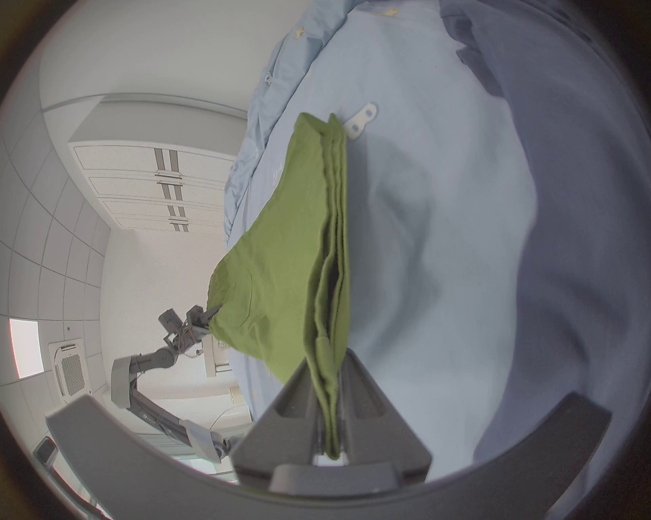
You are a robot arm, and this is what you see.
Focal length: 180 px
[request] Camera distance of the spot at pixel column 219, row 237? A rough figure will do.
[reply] It's roughly 2385mm from the lens.
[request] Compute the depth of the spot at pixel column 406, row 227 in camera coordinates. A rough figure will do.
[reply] Estimated at 103mm.
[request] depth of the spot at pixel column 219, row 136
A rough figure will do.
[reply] Approximately 1034mm.
